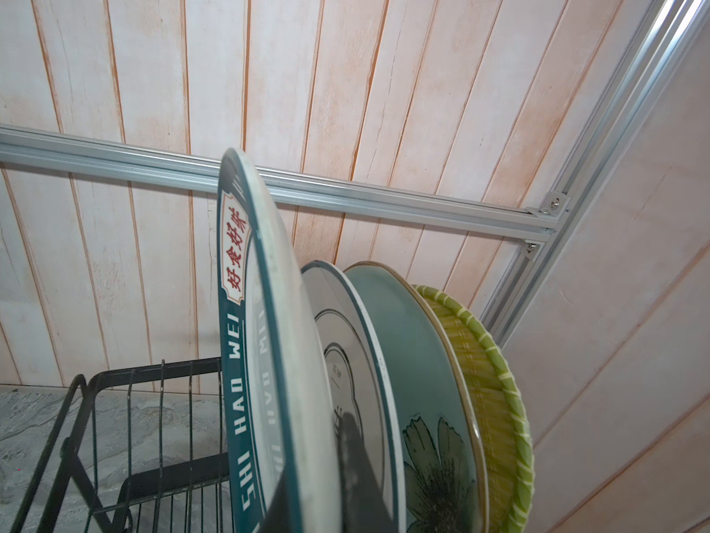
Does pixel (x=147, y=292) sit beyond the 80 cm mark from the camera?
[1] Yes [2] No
2
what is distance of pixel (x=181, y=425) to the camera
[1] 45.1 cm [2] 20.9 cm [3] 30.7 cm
1
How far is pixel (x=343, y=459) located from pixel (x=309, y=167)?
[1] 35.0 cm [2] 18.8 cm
1
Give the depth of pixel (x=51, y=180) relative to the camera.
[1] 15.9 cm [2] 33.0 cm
2
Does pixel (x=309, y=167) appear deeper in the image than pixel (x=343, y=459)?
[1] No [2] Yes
2
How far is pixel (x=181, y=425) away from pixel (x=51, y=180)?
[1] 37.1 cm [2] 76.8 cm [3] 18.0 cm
1
